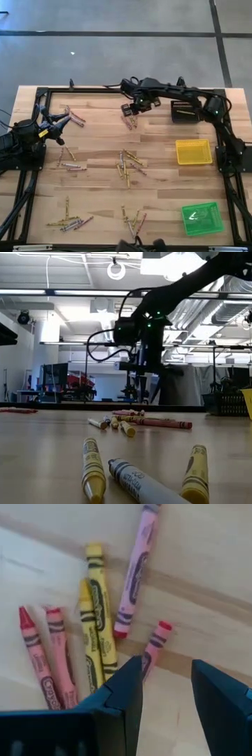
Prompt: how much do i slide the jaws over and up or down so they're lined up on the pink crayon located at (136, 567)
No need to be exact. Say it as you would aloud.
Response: left: two centimetres / up: four centimetres

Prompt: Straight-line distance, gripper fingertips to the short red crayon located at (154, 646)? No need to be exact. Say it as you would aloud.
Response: three centimetres

